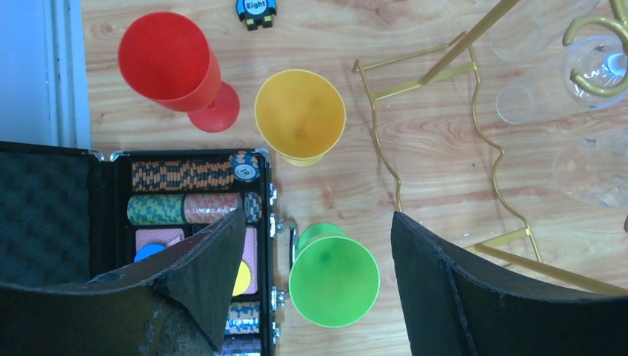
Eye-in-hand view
<question>Moving the red goblet away from the photo's centre by pushing: which side is the pusher on, left or right?</question>
<answer>Right.</answer>
<question>Seen from the camera, which direction should I sweep my arm to get from the green cup over to the red goblet: left or right?</question>
<answer>Left.</answer>
<question>Measuring distance in pixels from the image's bottom edge, which of the green cup or the red goblet is farther?</question>
<answer>The red goblet.</answer>
